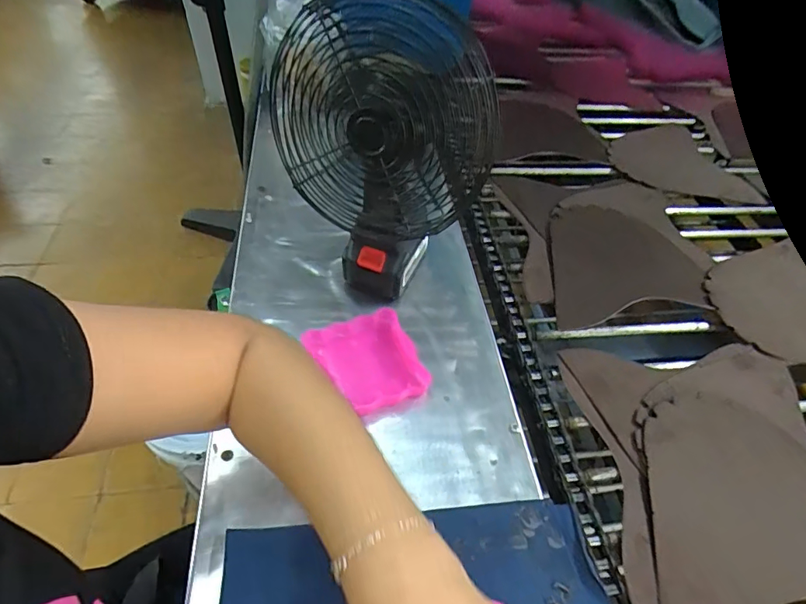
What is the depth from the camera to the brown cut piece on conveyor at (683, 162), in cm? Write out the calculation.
Opposite edges: (611, 162), (753, 187)
Physical size across the line of sight: about 26.1 cm
Size in the image = sqrt((753 - 611)^2 + (187 - 162)^2) = 144 px
Focal length: about 480 px
Distance = focal length * physical size / size in the image = 480 * 26.1 / 144 = 87.0 cm
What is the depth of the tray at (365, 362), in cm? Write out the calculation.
Opposite edges: (344, 321), (390, 409)
Physical size across the line of sight: about 10.5 cm
Size in the image = sqrt((390 - 344)^2 + (409 - 321)^2) = 99 px
Distance = focal length * physical size / size in the image = 480 * 10.5 / 99 = 50.9 cm
